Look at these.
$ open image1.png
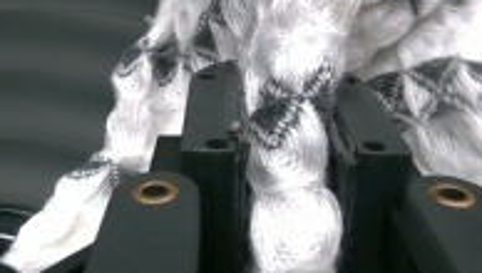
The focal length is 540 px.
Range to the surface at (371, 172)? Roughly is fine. 8 centimeters
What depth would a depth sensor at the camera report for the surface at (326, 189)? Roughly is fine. 8 centimeters
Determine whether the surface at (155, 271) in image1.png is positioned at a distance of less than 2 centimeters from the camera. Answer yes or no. no
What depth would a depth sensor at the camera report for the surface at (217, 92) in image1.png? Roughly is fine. 9 centimeters
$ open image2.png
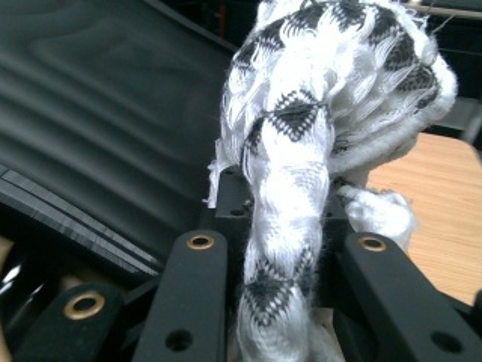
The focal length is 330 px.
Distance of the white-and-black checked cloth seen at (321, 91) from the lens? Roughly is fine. 8 centimeters
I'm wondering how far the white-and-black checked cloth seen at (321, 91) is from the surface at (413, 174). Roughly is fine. 38 centimeters
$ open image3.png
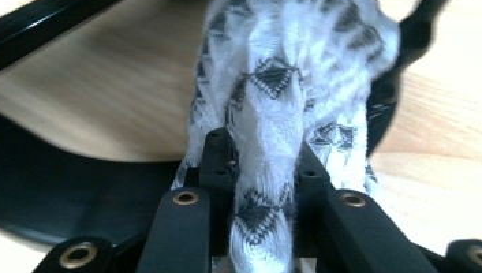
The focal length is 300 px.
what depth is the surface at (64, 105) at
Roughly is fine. 16 centimeters
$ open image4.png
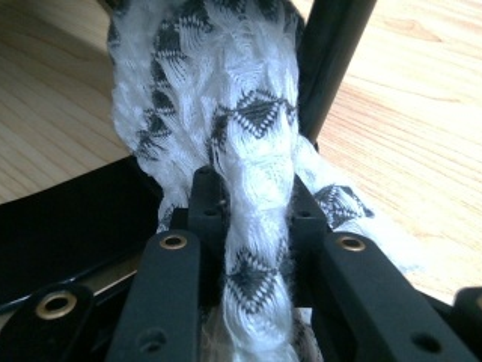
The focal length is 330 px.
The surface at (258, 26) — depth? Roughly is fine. 8 centimeters
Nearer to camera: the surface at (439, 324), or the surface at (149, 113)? the surface at (439, 324)
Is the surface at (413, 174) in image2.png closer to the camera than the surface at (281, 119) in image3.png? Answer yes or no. no
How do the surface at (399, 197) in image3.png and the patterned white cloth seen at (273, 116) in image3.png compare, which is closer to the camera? the patterned white cloth seen at (273, 116) in image3.png
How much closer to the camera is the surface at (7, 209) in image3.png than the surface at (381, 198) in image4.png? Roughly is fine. 4 centimeters
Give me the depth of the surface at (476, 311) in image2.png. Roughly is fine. 6 centimeters
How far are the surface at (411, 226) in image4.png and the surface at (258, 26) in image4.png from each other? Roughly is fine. 10 centimeters
